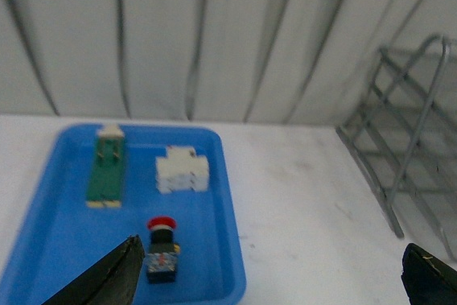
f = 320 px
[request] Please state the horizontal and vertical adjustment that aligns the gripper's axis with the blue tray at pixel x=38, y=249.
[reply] Left: 0.252 m, down: 0.205 m.
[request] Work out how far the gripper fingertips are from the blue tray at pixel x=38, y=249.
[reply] Roughly 0.387 m.
